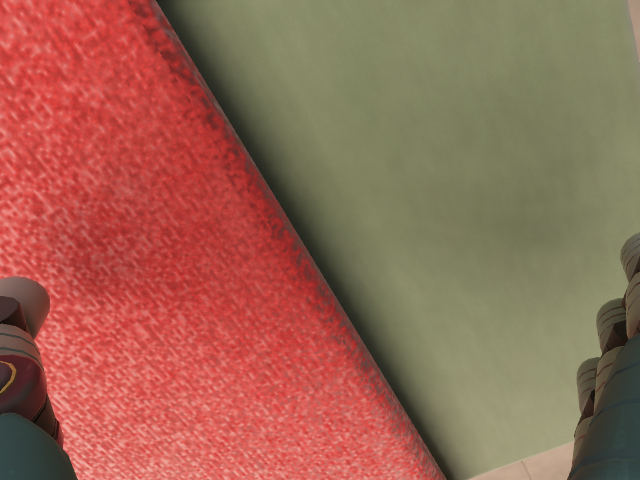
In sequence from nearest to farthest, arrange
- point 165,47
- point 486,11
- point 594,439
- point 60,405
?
1. point 594,439
2. point 165,47
3. point 486,11
4. point 60,405

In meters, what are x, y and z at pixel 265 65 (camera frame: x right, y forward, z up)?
(-0.033, 0.217, 0.106)

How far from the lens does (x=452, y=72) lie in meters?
0.219

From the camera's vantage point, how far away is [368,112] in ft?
0.745

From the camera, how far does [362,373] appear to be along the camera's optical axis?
0.834ft

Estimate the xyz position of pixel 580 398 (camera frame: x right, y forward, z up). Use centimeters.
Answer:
(13.1, 18.0, -8.0)

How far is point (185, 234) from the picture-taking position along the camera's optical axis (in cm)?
21.2

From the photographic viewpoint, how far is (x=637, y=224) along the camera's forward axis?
257 millimetres

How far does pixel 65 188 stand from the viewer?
20.1 cm

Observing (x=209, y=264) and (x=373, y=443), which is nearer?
(x=209, y=264)

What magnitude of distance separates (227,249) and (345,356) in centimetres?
11.0

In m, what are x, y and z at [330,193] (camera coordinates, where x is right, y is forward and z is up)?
(0.007, 0.246, 0.032)

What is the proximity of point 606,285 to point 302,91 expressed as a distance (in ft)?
0.887

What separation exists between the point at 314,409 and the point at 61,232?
0.204 meters

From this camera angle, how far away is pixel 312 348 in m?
0.243

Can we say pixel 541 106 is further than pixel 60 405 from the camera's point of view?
No

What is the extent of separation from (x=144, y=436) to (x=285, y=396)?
116mm

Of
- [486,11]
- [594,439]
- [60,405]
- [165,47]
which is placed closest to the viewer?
[594,439]

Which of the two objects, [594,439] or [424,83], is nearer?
[594,439]

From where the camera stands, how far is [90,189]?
0.201m

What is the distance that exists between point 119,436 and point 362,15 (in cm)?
33.8

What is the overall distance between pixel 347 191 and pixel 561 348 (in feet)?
0.742

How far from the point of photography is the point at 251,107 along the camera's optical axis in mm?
225
